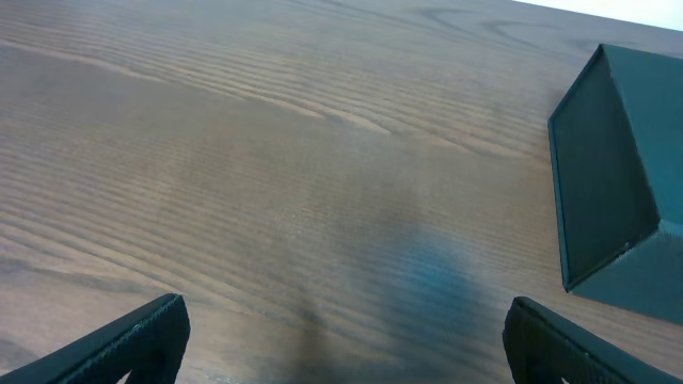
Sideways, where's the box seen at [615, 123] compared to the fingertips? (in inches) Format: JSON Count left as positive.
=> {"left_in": -7.1}
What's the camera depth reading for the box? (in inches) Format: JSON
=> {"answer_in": 8.9}
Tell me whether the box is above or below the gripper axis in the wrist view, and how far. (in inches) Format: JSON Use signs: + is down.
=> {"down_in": -0.5}
